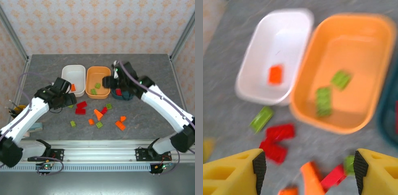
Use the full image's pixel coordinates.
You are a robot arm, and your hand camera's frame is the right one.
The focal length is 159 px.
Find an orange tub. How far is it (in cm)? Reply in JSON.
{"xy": [357, 44], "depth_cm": 37.9}
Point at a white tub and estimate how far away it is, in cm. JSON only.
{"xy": [281, 44], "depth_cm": 46.3}
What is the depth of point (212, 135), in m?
0.46
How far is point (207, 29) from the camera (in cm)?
65.2
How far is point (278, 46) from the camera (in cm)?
46.6
